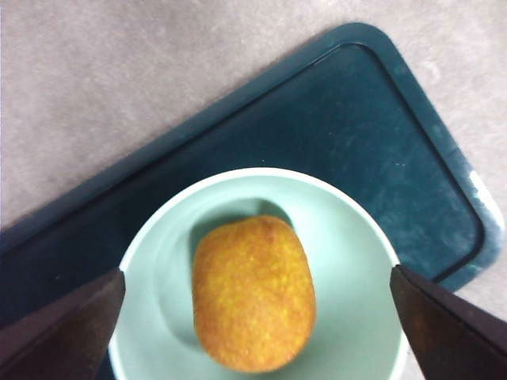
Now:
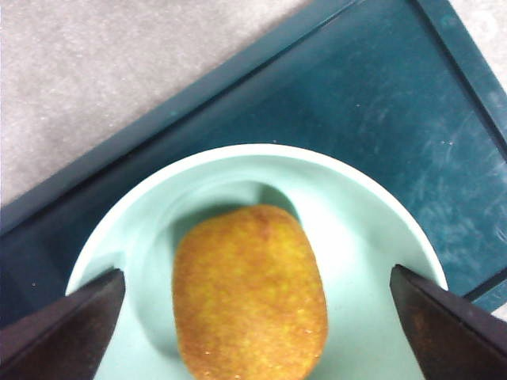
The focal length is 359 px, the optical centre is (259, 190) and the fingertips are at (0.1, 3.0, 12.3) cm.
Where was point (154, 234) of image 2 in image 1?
[176, 239]
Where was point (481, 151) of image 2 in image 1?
[428, 172]
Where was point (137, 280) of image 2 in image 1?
[161, 274]
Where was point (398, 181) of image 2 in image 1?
[362, 194]
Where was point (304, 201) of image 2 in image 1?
[296, 212]
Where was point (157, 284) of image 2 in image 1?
[177, 277]
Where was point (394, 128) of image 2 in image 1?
[359, 152]
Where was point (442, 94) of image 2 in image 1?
[396, 126]
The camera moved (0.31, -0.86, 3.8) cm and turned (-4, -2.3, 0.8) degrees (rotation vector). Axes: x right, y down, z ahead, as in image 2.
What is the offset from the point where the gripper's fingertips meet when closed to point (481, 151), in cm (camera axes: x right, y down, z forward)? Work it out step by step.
In image 1: (428, 172)
Lens distortion: small
Corrected for the turn = (428, 172) rotated by (4, 2.3, -0.8) degrees = (447, 144)
Parallax in x = 447 - 481 = -34 px
Pixels from centre = 447 - 259 = 188 px
Depth = (focal length · move right - pixels from centre · move ahead) / parallax = (359 · 0.31 - 188 · 3.8) / (-34) = (111.29 - 714.4) / (-34) = -603.11 / (-34) = 17.7 cm
Right of the camera = (x - centre x) · depth / focal length = (481 - 259) · 17.7 / 359 = 10.9 cm
Down from the camera = (y - centre y) · depth / focal length = (151 - 190) · 17.7 / 359 = -1.9 cm
From the fingertips = (right, down, depth) - fingertips = (10.9, -1.9, 17.7) - (0.1, 3.0, 12.3) = (10.8, -4.9, 5.4) cm
Is that point where the fingertips would close? no
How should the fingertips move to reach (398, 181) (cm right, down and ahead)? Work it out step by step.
In image 1: (362, 194)
Lens distortion: small
Corrected for the turn = (362, 194) rotated by (4, 2.3, -0.8) degrees = (378, 167)
Parallax in x = 378 - 398 = -20 px
Pixels from centre = 378 - 259 = 119 px
Depth = (focal length · move right - pixels from centre · move ahead) / parallax = (359 · 0.31 - 119 · 3.8) / (-20) = (111.29 - 452.2) / (-20) = -340.91 / (-20) = 17.0 cm
Right of the camera = (x - centre x) · depth / focal length = (398 - 259) · 17.0 / 359 = 6.6 cm
Down from the camera = (y - centre y) · depth / focal length = (181 - 190) · 17.0 / 359 = -0.4 cm
From the fingertips = (right, down, depth) - fingertips = (6.6, -0.4, 17.0) - (0.1, 3.0, 12.3) = (6.5, -3.4, 4.7) cm
Is that point where the fingertips would close? no
